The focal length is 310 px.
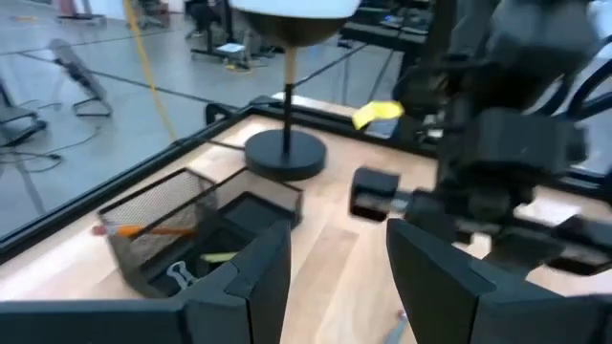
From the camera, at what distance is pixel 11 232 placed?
1.176ft

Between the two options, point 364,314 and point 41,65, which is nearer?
point 364,314

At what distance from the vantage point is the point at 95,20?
5.60 metres

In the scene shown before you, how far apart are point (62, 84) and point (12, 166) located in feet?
5.51

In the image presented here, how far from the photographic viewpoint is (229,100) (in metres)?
3.24

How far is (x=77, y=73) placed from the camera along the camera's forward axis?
102.35 inches

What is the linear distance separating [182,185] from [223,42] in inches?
195.31

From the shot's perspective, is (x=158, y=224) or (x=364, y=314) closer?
(x=158, y=224)

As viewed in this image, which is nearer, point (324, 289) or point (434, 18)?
point (324, 289)

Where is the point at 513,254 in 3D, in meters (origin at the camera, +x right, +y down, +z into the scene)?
(0.134, 0.052, 0.200)

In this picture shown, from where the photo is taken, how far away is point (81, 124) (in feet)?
8.41

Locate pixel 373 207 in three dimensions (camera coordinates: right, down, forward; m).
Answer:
(0.050, 0.025, 0.240)

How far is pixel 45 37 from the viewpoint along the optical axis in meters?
4.40

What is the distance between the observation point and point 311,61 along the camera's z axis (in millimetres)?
4638

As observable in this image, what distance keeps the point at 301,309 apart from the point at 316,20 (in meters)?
0.34

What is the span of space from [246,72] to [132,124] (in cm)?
193.0

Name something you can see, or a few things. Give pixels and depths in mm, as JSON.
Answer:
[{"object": "orange pencil", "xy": [126, 230], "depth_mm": 261}]

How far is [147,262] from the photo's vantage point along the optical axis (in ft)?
1.00
